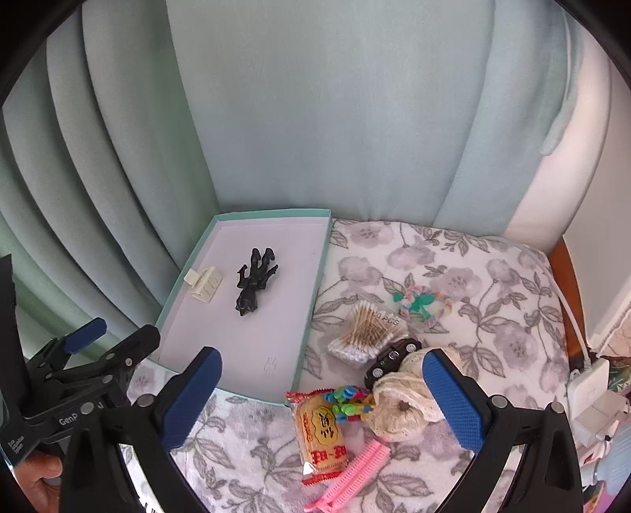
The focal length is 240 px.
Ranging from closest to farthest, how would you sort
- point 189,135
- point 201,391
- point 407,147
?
point 201,391
point 407,147
point 189,135

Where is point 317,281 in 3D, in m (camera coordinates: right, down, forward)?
(-0.004, 0.005, 0.312)

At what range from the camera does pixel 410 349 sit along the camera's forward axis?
0.757 feet

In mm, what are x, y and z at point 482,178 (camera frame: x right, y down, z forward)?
(212, -130, 245)

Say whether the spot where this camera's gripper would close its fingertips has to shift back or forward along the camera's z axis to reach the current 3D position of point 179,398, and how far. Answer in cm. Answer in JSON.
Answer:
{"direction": "back", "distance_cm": 6.5}

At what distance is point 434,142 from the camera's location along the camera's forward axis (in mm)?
236

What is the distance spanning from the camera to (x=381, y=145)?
26.5 cm

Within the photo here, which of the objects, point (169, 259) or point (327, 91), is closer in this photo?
point (327, 91)

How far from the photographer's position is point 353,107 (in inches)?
9.02

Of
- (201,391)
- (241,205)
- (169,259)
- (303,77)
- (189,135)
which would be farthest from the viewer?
(241,205)

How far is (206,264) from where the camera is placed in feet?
1.298

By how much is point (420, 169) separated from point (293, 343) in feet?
0.912

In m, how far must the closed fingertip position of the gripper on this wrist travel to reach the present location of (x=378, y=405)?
0.143

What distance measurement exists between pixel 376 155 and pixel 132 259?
37.8cm

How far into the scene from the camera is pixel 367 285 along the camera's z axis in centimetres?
32.2

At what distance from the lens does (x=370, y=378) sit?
224mm

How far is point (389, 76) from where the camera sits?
183 millimetres

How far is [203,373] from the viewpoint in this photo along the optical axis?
8.3 centimetres

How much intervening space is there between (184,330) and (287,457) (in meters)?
0.236

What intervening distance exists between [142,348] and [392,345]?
0.229m

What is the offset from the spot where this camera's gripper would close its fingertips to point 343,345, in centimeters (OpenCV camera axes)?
(2.4, 3.6, 12.6)

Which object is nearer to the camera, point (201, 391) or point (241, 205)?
point (201, 391)

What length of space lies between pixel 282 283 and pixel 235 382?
152 millimetres

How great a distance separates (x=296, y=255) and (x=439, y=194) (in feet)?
0.767

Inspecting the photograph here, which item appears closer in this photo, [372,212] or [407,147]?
[407,147]

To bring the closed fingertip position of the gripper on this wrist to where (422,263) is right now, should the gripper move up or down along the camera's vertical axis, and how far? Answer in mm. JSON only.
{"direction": "up", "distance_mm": 58}

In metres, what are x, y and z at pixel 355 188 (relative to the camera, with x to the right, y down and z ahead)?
(0.052, -0.133, 0.338)
